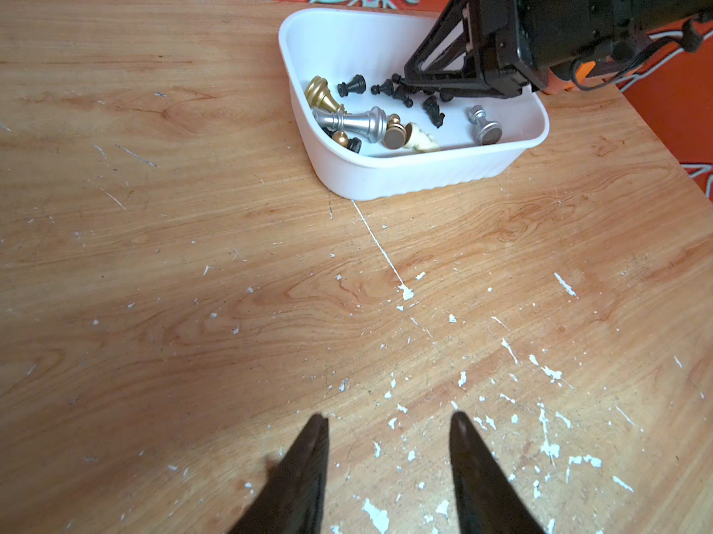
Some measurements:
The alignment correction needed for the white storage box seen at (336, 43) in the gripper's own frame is 4.9 centimetres left and 13.0 centimetres up.
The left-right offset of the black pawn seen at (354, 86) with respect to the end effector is 3.5 centimetres left.
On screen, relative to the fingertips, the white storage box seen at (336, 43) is higher.
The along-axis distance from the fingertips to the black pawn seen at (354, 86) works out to 29.5 centimetres.
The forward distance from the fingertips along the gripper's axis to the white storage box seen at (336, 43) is 28.1 centimetres.
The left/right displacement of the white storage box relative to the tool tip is 4.9 centimetres left.
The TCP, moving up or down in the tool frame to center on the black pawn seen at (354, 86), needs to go 9.7 centimetres up.
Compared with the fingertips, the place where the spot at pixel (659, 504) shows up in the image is lower.
